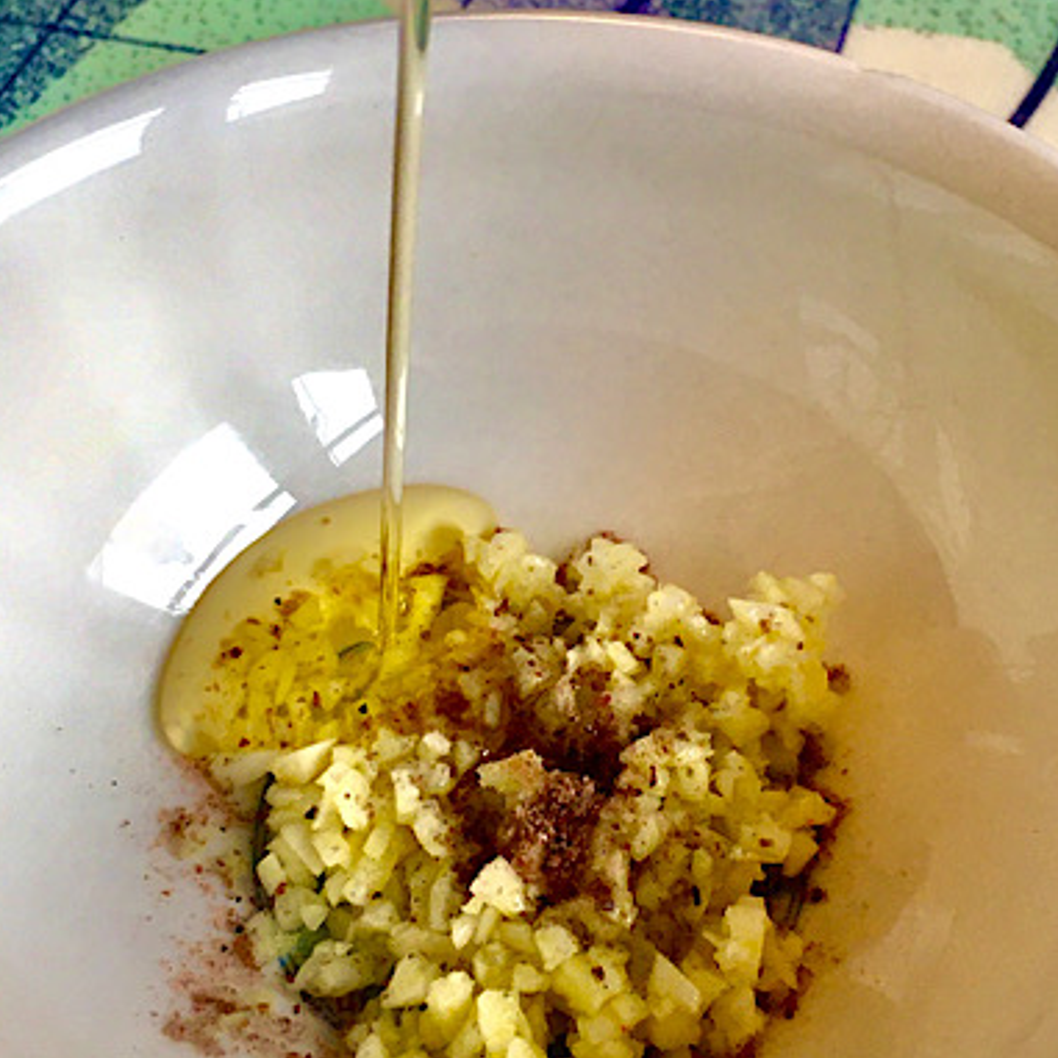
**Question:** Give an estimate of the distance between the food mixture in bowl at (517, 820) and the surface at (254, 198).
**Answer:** 67 millimeters

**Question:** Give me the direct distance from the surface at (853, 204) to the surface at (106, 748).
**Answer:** 84 millimeters

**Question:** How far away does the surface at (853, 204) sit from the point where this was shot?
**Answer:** 246 millimeters

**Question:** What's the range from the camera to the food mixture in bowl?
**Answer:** 222 millimeters

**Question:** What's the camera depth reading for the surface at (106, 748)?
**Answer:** 237 millimeters

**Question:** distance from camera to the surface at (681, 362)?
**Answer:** 258 millimeters

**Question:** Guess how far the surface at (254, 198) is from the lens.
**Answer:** 251 millimeters

